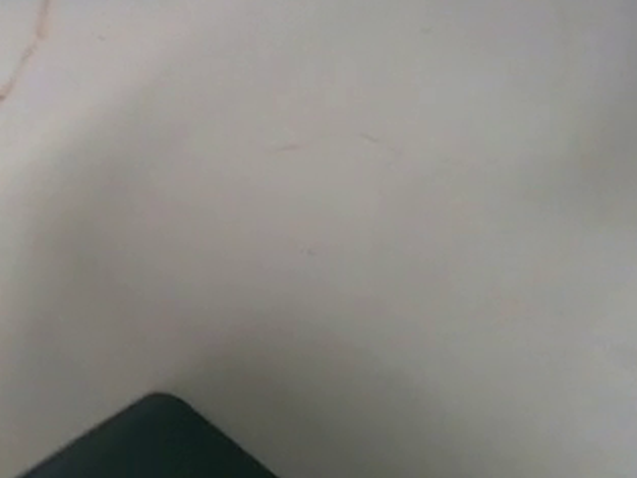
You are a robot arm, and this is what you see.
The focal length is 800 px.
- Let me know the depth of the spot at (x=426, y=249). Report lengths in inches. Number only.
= 6.1
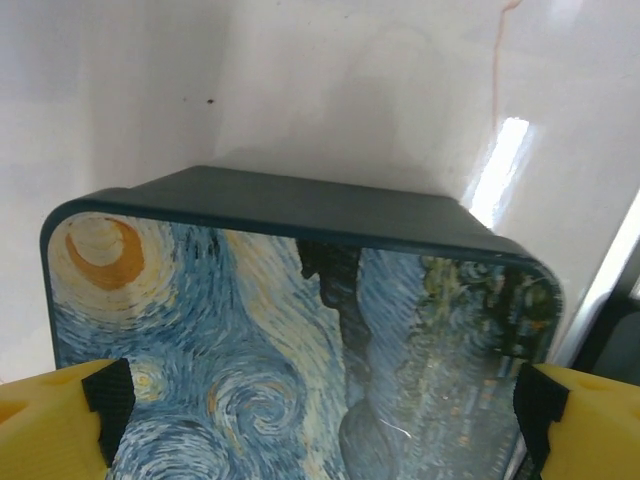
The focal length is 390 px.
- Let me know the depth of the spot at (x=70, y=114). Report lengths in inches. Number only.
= 6.4
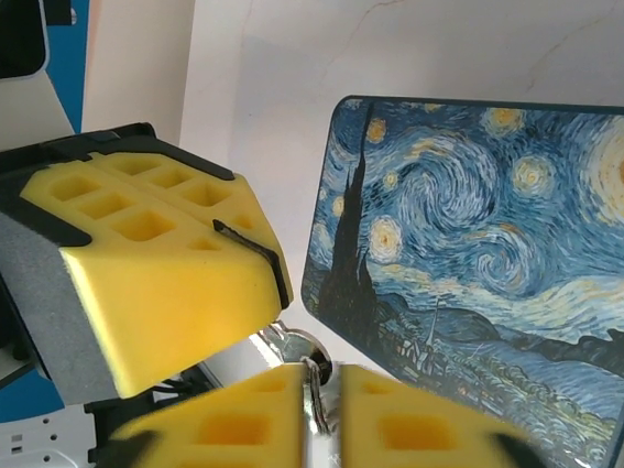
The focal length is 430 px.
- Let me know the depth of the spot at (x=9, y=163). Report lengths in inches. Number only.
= 4.4
